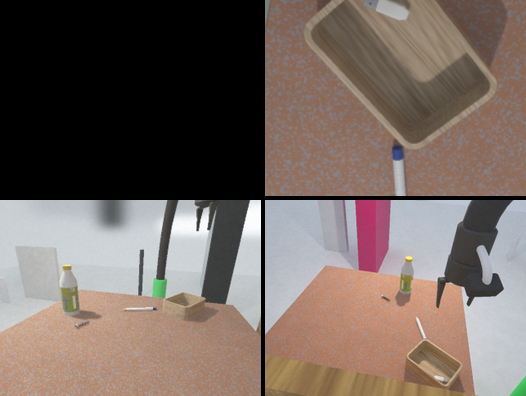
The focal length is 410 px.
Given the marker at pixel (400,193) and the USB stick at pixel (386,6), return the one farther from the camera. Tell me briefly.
My answer is the marker.

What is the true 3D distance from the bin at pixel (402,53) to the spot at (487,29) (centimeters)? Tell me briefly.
It comes to 8.6 centimeters.

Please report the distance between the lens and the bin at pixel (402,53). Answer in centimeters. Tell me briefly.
40.9 centimeters from the camera.

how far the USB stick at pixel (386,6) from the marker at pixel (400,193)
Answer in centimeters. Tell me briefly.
Around 20.3 centimeters.

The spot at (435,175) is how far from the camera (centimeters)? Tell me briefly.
Estimated at 46.0 centimeters.

